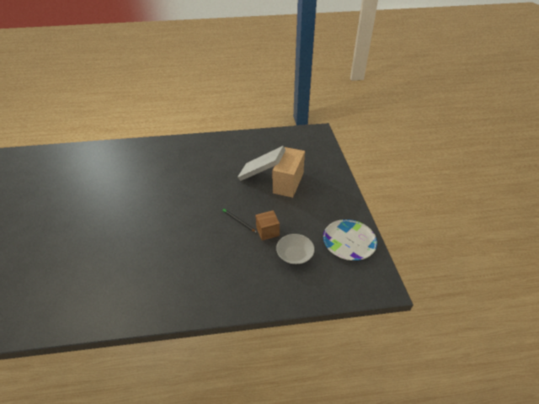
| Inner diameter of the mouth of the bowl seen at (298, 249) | 9.0 cm |
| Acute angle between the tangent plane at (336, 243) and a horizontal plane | 0° |
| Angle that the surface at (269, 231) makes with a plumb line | 0° |
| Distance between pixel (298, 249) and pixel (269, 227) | 9.1 cm |
